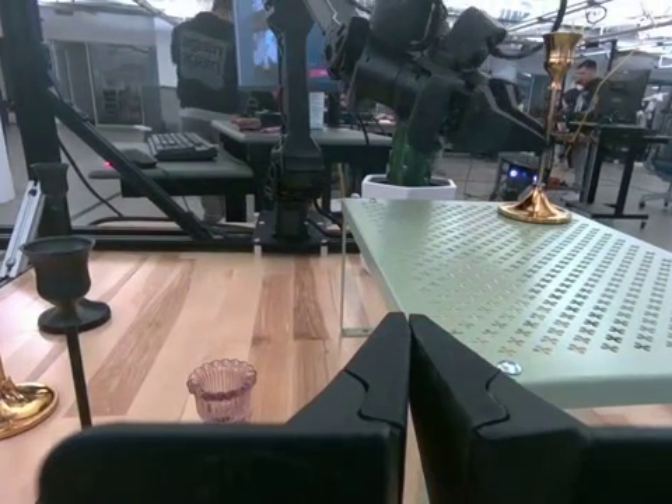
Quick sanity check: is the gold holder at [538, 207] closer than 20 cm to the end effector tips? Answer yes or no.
no
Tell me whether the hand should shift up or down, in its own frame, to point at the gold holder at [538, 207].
down
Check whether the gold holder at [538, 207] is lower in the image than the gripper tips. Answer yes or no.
no
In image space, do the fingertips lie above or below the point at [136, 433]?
above
